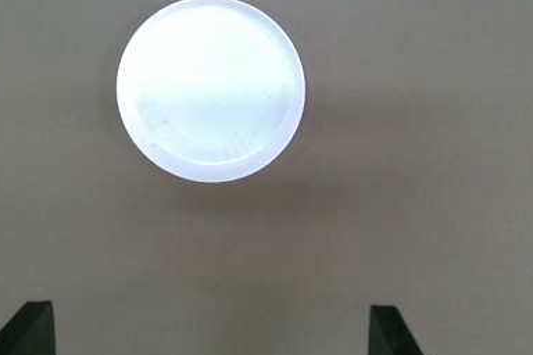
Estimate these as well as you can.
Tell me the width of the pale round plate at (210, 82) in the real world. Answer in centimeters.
18.3 cm
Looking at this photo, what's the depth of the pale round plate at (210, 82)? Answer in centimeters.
53.7 cm
